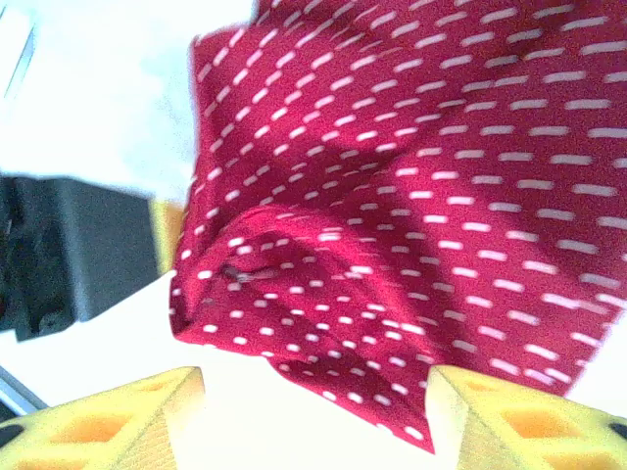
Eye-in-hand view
Compute the depth of pixel (x=481, y=173) in camera coordinates.
It's 15.6 cm away.
Taking pixel (x=570, y=333) as the reference, how far behind it is pixel (x=355, y=84) in depth?
Around 3.1 cm, I think.
Which sits closer to the camera, pixel (x=261, y=61) or pixel (x=53, y=158), in this frame?
Pixel (x=261, y=61) is nearer.
